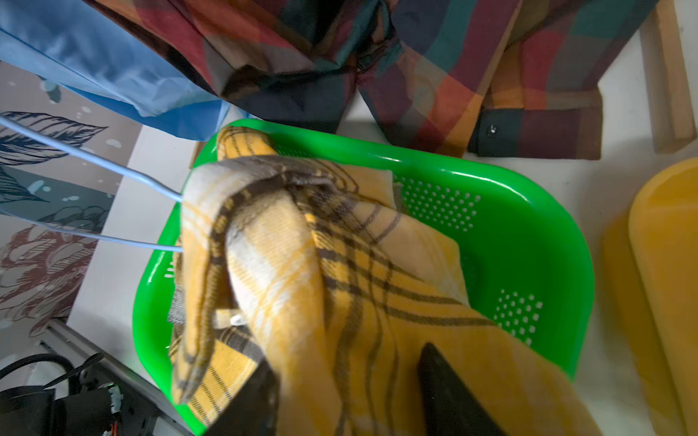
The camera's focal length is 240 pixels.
(1) Do you think point x=456, y=401 or point x=578, y=140 is closer to the camera?
Solution: Point x=456, y=401
(2) What's the camera depth reading for point x=574, y=174? No need to be exact. Say it as you would aloud.
Solution: Twenty-three centimetres
(3) Depth order question: does point x=270, y=109 come after point x=71, y=227 going away from the camera?
Solution: No
(4) Quick one: depth of point x=486, y=222? No need to be exact. Say it as you would aloud.
Solution: Twenty centimetres
(5) Calculate the distance from point x=456, y=401 to point x=71, y=227. No need to be exact. Say it as you would aloud.
Solution: Eighty centimetres
(6) what's the real distance point x=486, y=222 to point x=578, y=140
No need to be exact. Say it as you would aloud.
Solution: Thirteen centimetres
(7) Please estimate how far point x=402, y=72 lies from point x=270, y=109. No need to be exact. Say it as you would aloud.
Solution: Sixteen centimetres
